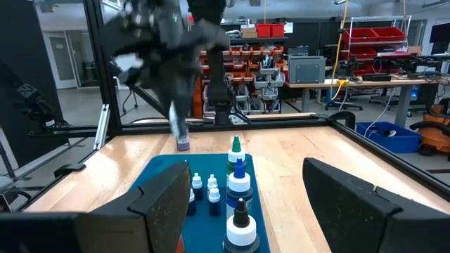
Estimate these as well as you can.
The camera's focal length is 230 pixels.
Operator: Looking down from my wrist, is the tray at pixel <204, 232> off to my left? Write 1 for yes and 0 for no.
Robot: 1
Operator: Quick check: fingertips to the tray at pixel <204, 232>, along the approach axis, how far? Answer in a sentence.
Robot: The gripper's remaining advance to be level with the tray at pixel <204, 232> is 6.4 inches.
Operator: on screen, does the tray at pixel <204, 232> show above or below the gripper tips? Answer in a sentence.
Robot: The tray at pixel <204, 232> appears below the gripper tips in the photo.
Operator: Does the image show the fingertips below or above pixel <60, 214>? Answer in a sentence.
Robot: The fingertips appear above pixel <60, 214> in the image.
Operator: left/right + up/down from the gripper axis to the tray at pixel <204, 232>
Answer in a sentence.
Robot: The alignment correction needed for the tray at pixel <204, 232> in the tool frame is 1.7 inches left and 8.1 inches down.
